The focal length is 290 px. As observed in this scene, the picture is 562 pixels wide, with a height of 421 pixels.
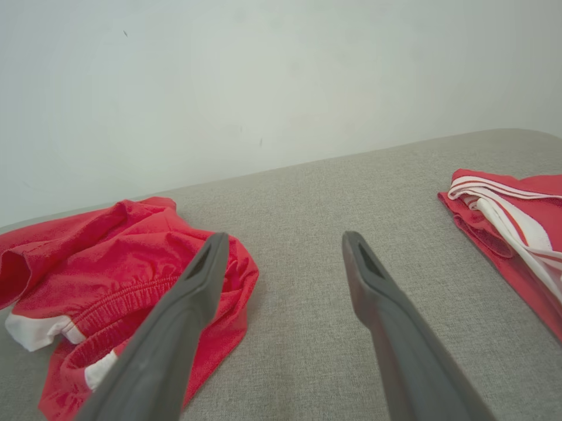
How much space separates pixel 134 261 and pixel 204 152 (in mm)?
418

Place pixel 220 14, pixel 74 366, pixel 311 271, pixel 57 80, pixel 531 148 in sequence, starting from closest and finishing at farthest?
pixel 74 366
pixel 311 271
pixel 531 148
pixel 220 14
pixel 57 80

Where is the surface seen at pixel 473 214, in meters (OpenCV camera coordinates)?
(0.156, 0.004, 0.224)

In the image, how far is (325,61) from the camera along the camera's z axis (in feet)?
1.623

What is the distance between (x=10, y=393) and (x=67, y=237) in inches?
4.75

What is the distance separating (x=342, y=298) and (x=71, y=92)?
630 millimetres

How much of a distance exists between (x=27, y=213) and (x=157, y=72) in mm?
504

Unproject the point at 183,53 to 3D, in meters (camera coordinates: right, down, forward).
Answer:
(-0.171, -0.275, 0.501)

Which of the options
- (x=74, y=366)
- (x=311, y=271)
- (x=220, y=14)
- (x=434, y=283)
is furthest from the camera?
(x=220, y=14)

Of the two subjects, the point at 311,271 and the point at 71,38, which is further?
the point at 71,38

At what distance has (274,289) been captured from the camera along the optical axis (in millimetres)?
226

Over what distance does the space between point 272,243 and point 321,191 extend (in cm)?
10.1

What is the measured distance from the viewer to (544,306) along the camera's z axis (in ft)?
0.531

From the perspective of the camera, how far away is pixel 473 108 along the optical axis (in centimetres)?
51.7

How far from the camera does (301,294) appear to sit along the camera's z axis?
216 millimetres

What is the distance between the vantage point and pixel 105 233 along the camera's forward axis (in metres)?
0.249

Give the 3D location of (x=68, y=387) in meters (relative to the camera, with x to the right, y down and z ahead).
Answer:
(-0.118, 0.098, 0.158)

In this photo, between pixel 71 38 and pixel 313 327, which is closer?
pixel 313 327

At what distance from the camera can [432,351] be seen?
63mm

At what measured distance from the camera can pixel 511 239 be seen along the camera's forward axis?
0.591ft

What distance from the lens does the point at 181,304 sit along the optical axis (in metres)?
0.075

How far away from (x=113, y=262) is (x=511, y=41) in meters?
0.659
